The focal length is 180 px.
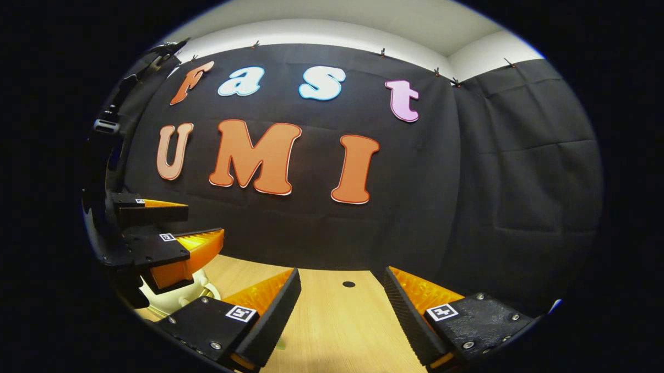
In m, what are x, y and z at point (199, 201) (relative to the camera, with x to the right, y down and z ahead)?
(-0.601, 0.069, 0.626)

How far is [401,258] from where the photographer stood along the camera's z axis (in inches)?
29.38

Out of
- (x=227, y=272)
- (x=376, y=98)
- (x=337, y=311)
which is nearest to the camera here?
(x=337, y=311)

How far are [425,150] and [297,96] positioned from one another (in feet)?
2.16

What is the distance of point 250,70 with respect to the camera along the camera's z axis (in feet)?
2.12

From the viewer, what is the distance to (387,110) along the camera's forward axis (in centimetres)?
72.1

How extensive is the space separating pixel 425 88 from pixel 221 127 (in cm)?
107.2

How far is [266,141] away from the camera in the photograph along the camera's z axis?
0.65 m

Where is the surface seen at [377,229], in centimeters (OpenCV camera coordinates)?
(20.6, 21.8, 75.1)

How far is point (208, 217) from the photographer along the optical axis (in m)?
0.64

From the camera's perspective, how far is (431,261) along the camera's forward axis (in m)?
0.72

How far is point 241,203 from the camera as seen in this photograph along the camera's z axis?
0.66m

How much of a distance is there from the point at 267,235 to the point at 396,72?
1146 mm

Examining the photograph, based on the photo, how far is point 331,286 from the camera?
2.005ft

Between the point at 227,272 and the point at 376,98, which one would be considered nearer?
the point at 227,272

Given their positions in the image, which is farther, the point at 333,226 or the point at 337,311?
the point at 333,226

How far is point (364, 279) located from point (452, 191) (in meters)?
0.63

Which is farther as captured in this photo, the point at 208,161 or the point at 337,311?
the point at 208,161

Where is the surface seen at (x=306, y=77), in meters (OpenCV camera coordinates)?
(-0.128, -0.582, 0.678)

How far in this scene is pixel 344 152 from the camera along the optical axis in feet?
2.29

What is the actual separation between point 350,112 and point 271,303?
770 millimetres

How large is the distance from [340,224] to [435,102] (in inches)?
35.03

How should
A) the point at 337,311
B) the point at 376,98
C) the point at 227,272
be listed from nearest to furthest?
the point at 337,311, the point at 227,272, the point at 376,98
